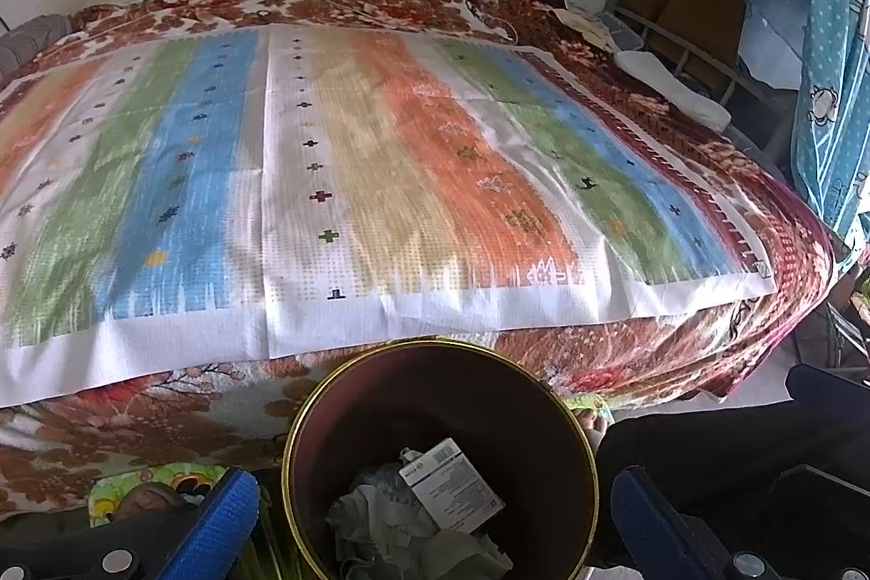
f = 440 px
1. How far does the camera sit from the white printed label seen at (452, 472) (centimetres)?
45.6 cm
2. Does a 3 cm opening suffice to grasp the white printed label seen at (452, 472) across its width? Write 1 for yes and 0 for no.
0
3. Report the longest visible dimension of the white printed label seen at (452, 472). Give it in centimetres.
9.9 cm
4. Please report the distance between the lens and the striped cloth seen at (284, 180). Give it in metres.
0.383 m
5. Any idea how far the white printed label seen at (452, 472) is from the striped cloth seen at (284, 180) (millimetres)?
344 mm
